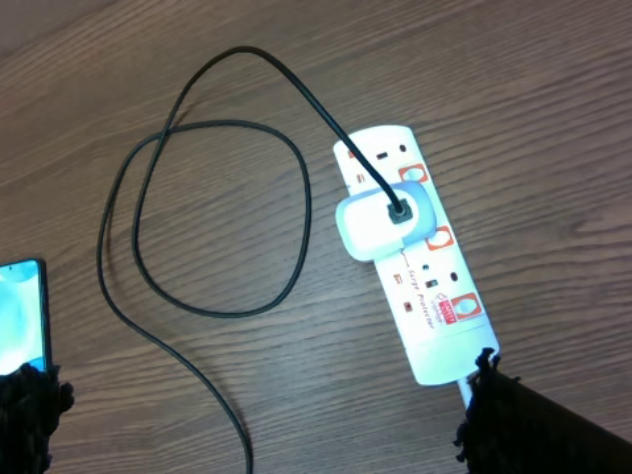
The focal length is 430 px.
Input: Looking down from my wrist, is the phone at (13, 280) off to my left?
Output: yep
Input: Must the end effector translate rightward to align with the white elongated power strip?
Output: yep
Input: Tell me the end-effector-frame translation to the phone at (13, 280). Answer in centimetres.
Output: left 26.9 cm / down 16.0 cm / forward 31.4 cm
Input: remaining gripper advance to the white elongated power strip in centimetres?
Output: 20.2 cm
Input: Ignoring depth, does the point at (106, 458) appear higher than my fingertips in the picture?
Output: nope
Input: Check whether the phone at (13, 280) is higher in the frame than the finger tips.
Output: yep
